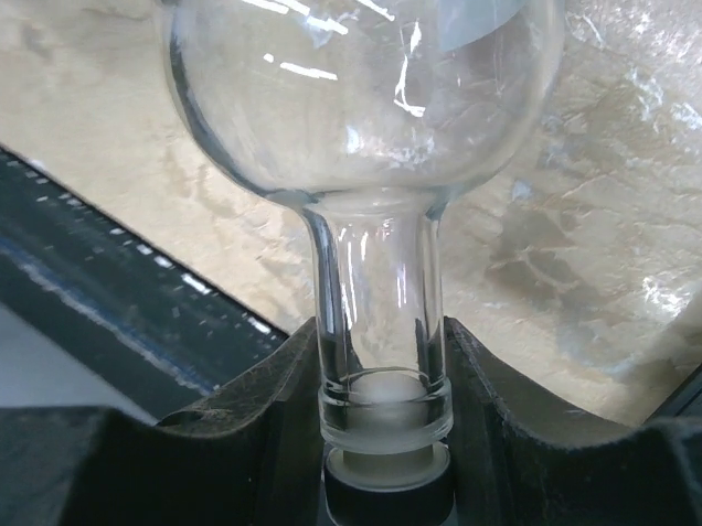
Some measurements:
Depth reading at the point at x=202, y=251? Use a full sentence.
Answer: From the viewpoint of this photo, the point at x=202, y=251 is 0.262 metres away.
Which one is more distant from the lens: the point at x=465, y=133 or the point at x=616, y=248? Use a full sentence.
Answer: Of the point at x=465, y=133 and the point at x=616, y=248, the one farther from the camera is the point at x=616, y=248.
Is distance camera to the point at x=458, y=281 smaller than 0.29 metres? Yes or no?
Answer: yes
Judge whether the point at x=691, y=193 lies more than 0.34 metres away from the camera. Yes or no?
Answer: no
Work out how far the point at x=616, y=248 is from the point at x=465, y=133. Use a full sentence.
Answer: The actual distance between the point at x=616, y=248 and the point at x=465, y=133 is close to 0.087 metres.
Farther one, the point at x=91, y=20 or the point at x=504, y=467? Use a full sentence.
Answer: Given the point at x=91, y=20 and the point at x=504, y=467, the farther one from the lens is the point at x=91, y=20.
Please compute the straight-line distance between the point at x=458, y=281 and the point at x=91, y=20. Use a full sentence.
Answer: The point at x=458, y=281 and the point at x=91, y=20 are 0.219 metres apart.
